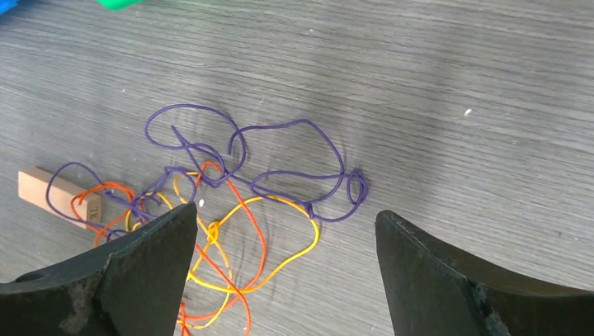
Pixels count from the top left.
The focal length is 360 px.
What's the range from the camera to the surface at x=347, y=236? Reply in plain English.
The surface at x=347, y=236 sits 22 centimeters from the camera.

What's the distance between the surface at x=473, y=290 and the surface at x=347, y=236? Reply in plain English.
The distance from the surface at x=473, y=290 to the surface at x=347, y=236 is 14 centimeters.

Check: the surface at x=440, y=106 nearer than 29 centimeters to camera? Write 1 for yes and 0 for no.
1

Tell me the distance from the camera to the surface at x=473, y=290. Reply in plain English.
Measured from the camera, the surface at x=473, y=290 is 7 centimeters away.

